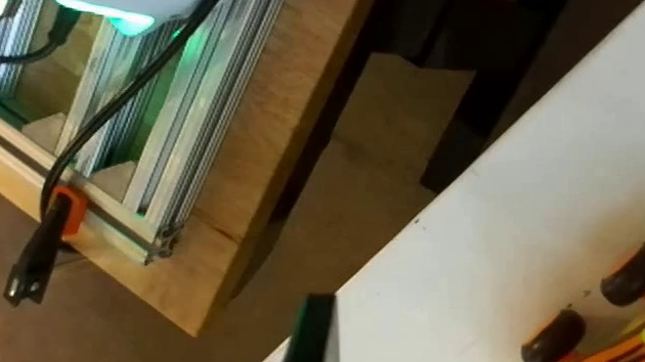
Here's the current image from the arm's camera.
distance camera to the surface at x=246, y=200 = 58.3cm
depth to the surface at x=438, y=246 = 31.7cm
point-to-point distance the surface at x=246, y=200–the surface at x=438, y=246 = 28.7cm
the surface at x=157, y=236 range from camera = 58.7cm
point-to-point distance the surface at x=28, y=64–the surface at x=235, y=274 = 24.1cm
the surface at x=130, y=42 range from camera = 56.3cm
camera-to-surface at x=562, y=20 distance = 110.1cm
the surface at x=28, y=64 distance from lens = 64.8cm
